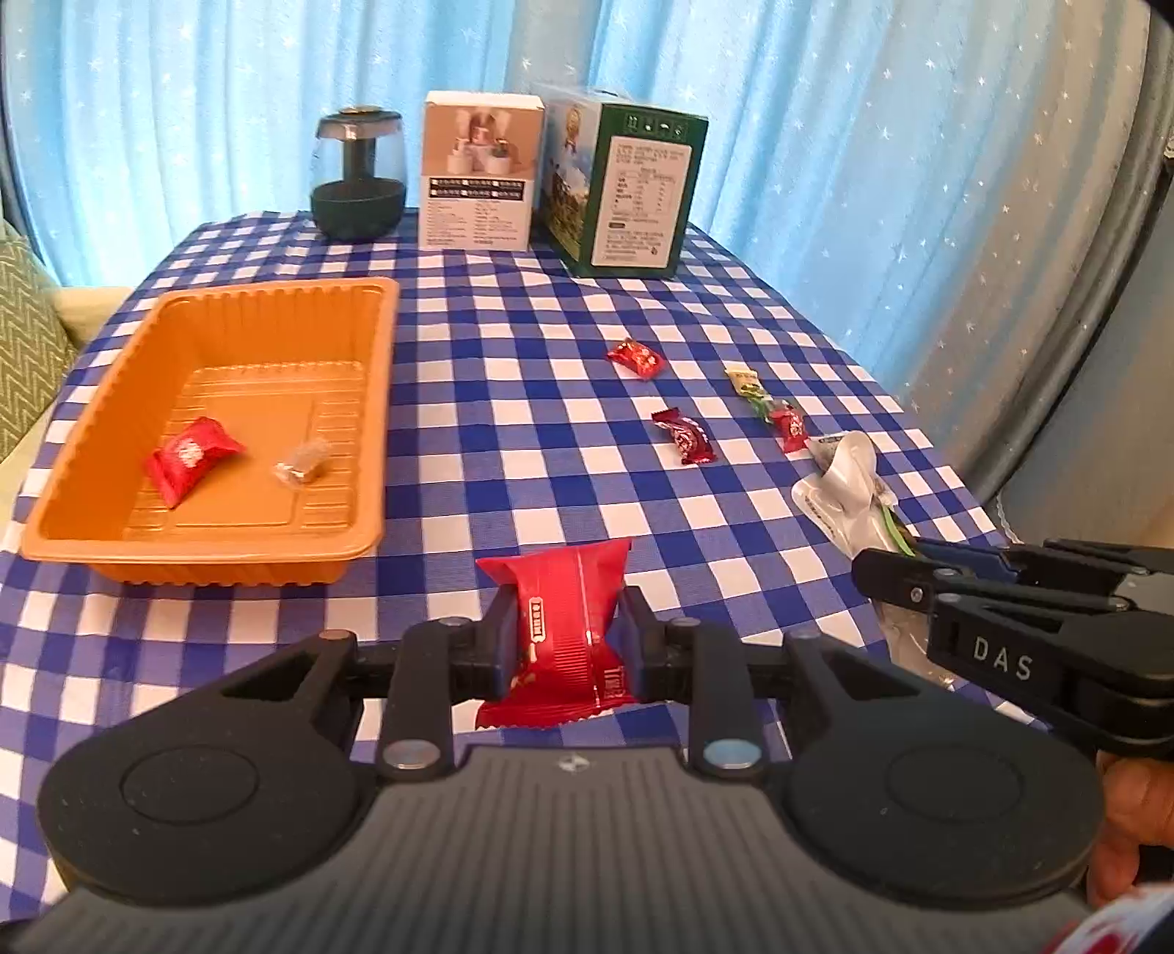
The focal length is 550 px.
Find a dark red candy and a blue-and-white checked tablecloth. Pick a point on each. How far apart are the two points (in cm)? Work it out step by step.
Dark red candy: pixel (684, 437), depth: about 39.6 cm
Blue-and-white checked tablecloth: pixel (500, 411), depth: about 40.8 cm
Gap in the image plane: about 13.8 cm
Depth gap = 40.8 - 39.6 = 1.2 cm
Total distance = sqrt(gap in the image plane^2 + depth gap^2) = sqrt(13.8^2 + 1.2^2) = 13.9 cm
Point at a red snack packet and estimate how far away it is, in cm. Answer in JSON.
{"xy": [562, 631], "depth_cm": 13.8}
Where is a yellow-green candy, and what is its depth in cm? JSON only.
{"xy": [745, 380], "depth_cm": 47.4}
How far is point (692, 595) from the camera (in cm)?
31.1
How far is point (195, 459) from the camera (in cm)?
29.4
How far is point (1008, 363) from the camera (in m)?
0.941
